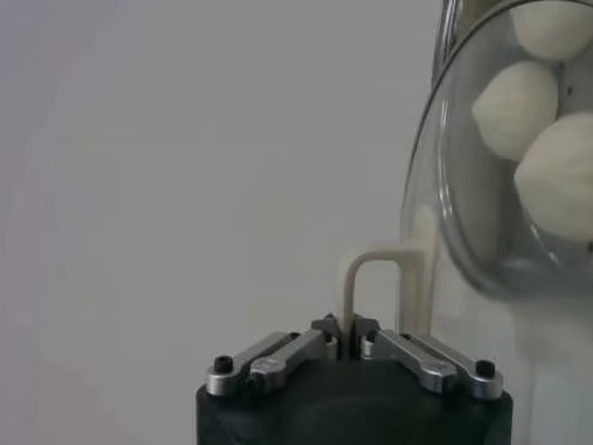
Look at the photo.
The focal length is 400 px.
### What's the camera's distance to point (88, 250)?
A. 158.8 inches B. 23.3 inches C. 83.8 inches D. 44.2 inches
B. 23.3 inches

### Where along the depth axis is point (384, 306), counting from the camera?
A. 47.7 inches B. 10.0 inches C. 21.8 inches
C. 21.8 inches

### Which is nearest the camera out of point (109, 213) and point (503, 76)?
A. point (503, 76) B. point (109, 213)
A. point (503, 76)

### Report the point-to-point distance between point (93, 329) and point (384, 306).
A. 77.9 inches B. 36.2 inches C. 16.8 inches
C. 16.8 inches

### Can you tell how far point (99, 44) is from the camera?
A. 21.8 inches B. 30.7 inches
A. 21.8 inches

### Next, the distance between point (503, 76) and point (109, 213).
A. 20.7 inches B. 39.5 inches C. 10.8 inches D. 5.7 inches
A. 20.7 inches

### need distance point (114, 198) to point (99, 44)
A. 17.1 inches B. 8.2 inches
B. 8.2 inches

